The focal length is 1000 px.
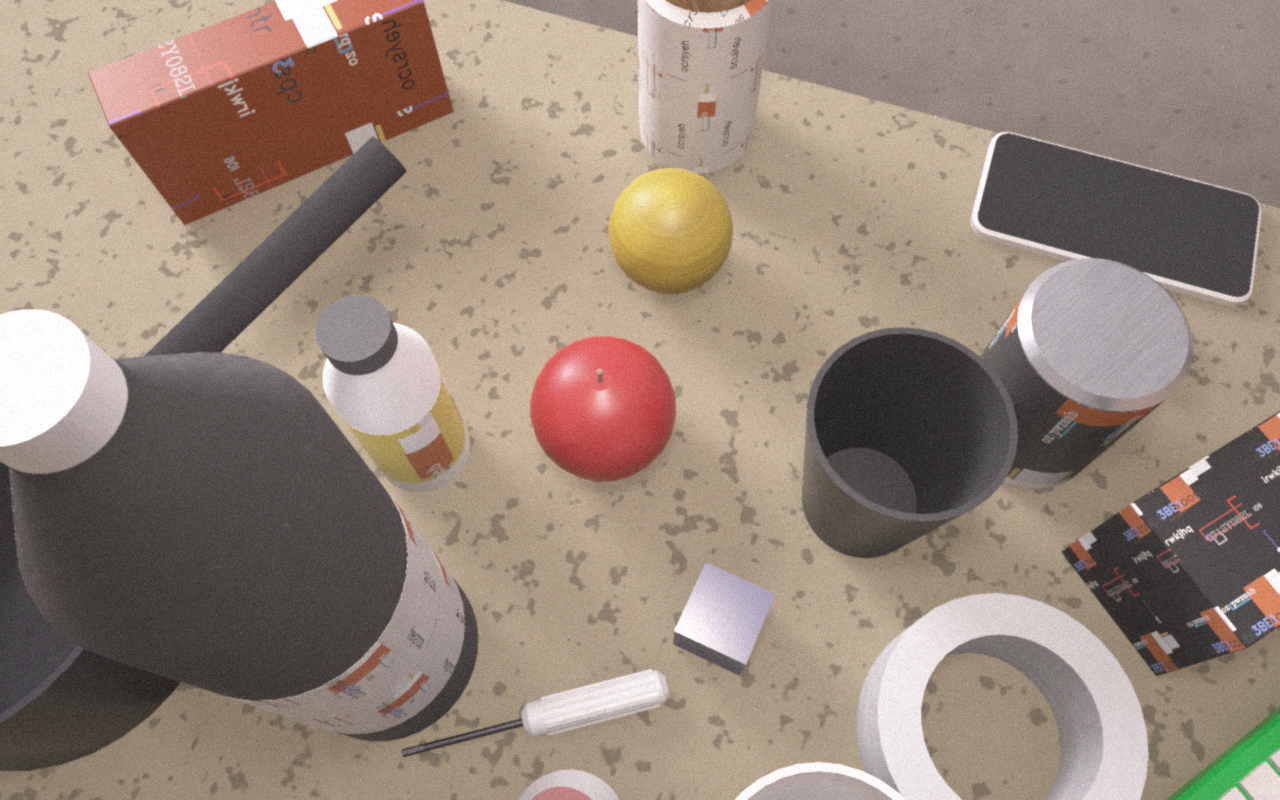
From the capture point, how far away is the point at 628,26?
1022 millimetres

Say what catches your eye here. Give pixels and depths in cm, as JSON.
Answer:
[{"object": "cube", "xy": [722, 618], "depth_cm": 45.4}, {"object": "screwdriver", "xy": [574, 708], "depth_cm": 45.6}]

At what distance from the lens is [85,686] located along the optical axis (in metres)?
0.408

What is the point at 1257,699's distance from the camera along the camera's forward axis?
47.1 cm

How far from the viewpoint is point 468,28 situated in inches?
25.16

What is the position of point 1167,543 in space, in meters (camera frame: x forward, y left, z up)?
(0.419, -0.221, -0.060)

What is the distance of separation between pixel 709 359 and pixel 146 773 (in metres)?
0.339

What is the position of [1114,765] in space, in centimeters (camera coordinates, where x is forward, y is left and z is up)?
(41.5, -19.7, -15.2)

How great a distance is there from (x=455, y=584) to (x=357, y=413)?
0.089 metres

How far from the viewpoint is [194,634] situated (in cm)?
24.9

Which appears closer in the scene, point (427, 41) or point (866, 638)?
point (866, 638)

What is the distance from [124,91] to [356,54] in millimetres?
117

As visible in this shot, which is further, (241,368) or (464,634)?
(464,634)

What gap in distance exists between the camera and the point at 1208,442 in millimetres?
523

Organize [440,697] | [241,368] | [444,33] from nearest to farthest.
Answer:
1. [241,368]
2. [440,697]
3. [444,33]

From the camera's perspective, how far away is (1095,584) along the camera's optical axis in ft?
1.589

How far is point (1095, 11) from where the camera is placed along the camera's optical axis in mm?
821

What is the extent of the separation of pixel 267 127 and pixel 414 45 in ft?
0.303
